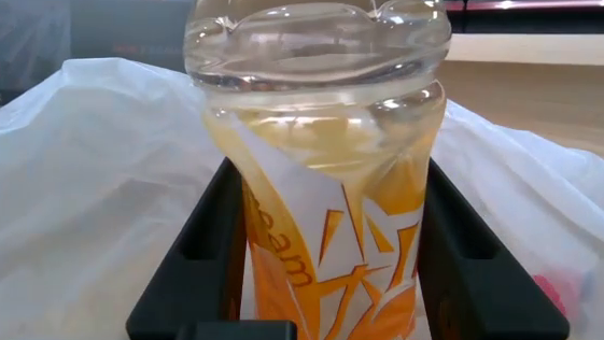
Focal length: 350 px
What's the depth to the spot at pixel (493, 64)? About 31.5 centimeters.
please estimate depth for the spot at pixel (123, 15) About 30.3 centimeters.
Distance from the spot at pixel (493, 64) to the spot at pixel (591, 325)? About 23.2 centimeters.
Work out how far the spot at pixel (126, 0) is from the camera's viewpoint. About 30.1 centimeters.
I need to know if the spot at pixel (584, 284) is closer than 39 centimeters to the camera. Yes.
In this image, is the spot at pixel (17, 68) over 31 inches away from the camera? No.
